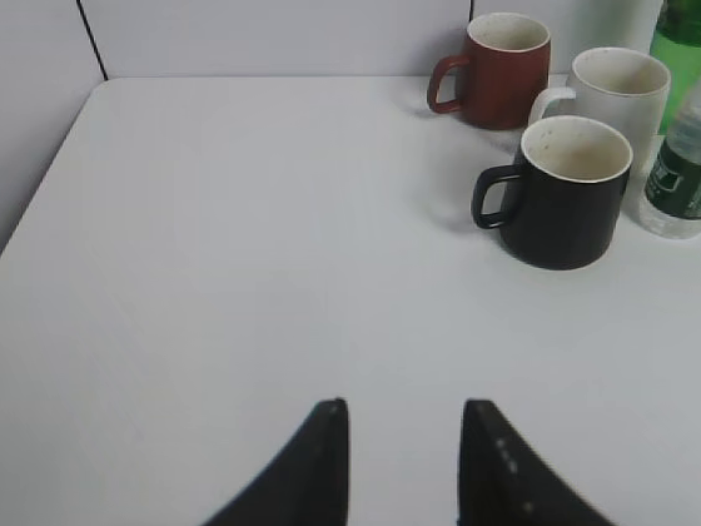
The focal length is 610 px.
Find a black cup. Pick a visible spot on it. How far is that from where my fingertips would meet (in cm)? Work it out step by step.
Where the fingertips would meet: pixel (401, 441), depth ≈ 12.0 cm
Black cup: pixel (567, 192), depth ≈ 43.1 cm
Ahead = object depth − fingertip depth = 43.1 − 12.0 = 31.1 cm
Right of the fingertips ≈ 12.2 cm
Down from the fingertips ≈ -9.2 cm
Distance = √(ahead² + right² + down²) = √(31.1² + 12.2² + (-9.2)²) = 34.7 cm
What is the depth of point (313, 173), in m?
0.56
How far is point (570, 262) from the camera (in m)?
0.47
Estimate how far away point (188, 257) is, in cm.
48.9
